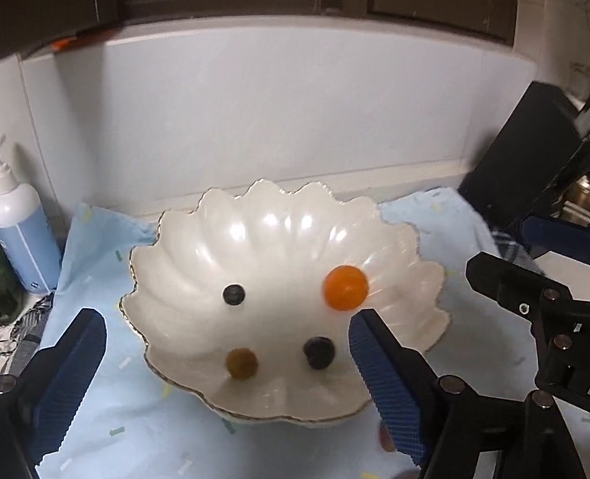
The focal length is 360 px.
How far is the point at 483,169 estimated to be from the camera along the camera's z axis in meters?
0.479

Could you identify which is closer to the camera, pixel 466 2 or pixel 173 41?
pixel 173 41

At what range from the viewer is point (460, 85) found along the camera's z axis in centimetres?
44.7

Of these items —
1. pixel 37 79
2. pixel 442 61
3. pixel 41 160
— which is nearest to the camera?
pixel 37 79

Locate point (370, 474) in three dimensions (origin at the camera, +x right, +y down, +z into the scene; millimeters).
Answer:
(68, 182, 228)

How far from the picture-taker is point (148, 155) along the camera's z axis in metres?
0.348

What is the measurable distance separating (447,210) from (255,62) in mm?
323

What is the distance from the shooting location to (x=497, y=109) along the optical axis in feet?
1.665

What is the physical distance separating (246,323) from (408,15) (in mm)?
462

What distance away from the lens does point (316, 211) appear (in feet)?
1.344

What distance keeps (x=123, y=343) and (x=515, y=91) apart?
69.3cm

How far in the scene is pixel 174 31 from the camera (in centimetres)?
28.2

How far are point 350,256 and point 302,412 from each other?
0.198 metres

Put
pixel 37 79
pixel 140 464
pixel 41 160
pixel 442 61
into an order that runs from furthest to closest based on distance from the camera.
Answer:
pixel 442 61 → pixel 41 160 → pixel 37 79 → pixel 140 464

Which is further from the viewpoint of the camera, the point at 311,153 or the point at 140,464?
the point at 311,153

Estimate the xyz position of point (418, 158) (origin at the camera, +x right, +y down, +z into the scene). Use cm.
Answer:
(19.0, -11.7, 50.3)

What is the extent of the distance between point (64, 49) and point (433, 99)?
1.507ft

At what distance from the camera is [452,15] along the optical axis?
0.442 metres

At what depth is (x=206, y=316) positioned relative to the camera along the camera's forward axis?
12.91 inches

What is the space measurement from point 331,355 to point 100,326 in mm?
224

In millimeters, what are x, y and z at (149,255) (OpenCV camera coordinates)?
(-136, 16, 312)

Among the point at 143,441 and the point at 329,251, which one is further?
the point at 329,251

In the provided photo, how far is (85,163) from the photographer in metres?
0.322
